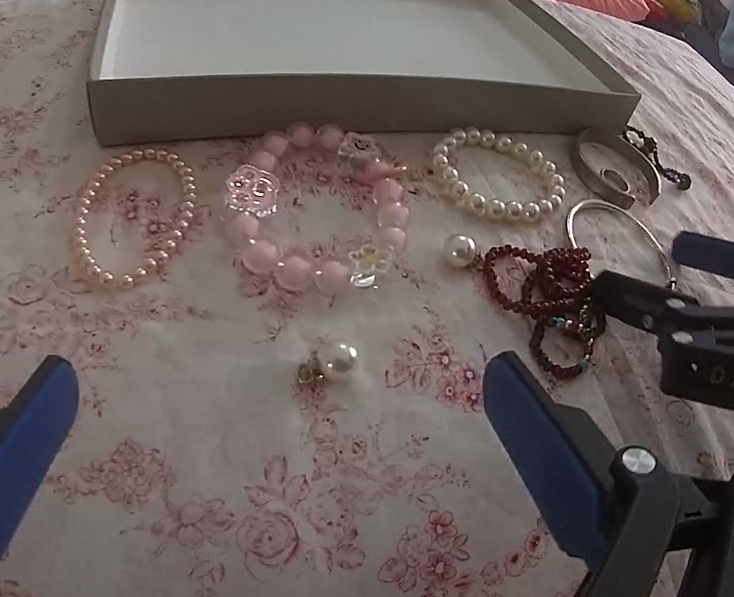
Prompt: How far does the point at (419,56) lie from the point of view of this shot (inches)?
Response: Looking through the camera, the point at (419,56) is about 11.3 inches away.

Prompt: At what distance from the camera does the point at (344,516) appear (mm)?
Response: Looking through the camera, the point at (344,516) is about 129 millimetres away.

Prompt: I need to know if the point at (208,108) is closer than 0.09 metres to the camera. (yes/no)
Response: No

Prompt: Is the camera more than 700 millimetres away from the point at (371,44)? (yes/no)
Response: No

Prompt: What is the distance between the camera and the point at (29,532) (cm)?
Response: From the viewpoint of this photo, the point at (29,532) is 10.0 centimetres away.

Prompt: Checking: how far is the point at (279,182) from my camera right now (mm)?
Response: In camera coordinates, the point at (279,182) has a depth of 196 millimetres.

